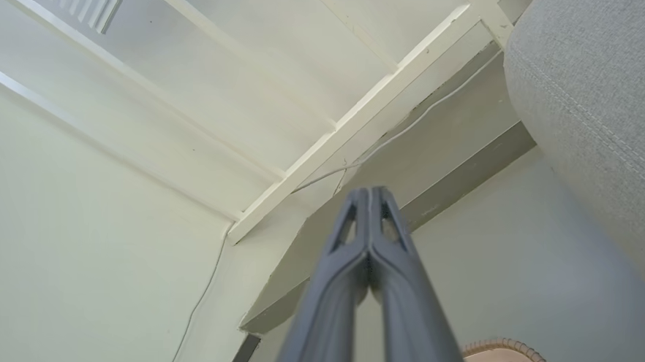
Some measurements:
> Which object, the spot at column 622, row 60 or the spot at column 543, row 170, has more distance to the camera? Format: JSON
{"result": "spot at column 543, row 170"}
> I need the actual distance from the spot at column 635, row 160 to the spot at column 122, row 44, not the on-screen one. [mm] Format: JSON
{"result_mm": 1065}
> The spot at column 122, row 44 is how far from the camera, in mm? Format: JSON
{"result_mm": 930}
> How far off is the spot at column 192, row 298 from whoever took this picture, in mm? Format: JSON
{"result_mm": 995}
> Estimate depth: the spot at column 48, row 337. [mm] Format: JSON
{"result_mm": 848}
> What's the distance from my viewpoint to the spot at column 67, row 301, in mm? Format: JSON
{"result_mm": 868}
